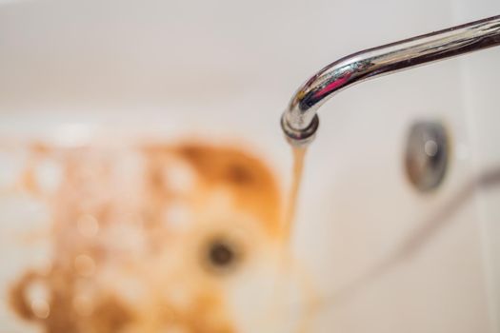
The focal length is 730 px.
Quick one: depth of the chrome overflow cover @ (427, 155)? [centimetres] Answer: 70.2 cm
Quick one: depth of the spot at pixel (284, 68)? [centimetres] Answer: 70.8 cm
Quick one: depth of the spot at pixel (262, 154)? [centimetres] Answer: 75.4 cm
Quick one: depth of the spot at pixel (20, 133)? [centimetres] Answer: 75.5 cm
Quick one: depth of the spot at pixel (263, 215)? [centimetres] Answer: 74.1 cm
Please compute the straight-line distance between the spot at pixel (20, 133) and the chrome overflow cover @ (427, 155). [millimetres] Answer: 414 mm
